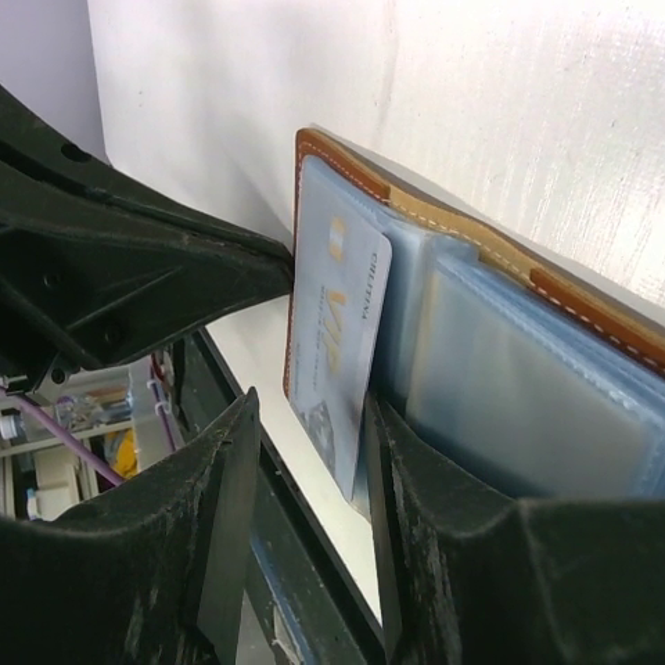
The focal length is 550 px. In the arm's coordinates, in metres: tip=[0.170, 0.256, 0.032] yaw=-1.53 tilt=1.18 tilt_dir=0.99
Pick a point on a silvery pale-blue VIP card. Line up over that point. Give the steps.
Silvery pale-blue VIP card: pixel (344, 255)
Spot straight below the gripper: (347, 399)
Offset right in the image: about 0.001 m
Offset up in the image: about 0.041 m
Image right, in the arm's axes = (cos(yaw), sin(yaw)) = (cos(-1.53), sin(-1.53)) = (0.041, -0.999)
Image up, in the arm's axes = (-sin(yaw), cos(yaw)) = (0.999, 0.041)
Move = offset right * image right + offset up * image up = 0.001 * (0.041, -0.999) + 0.041 * (0.999, 0.041) = (0.041, 0.001) m
Target = tip + move = (0.170, 0.256) + (0.041, 0.001) = (0.211, 0.257) m
Length of the move = sqrt(0.041^2 + 0.001^2) = 0.041 m
Already lined up (within 0.02 m)? 0.041 >= 0.02, so no
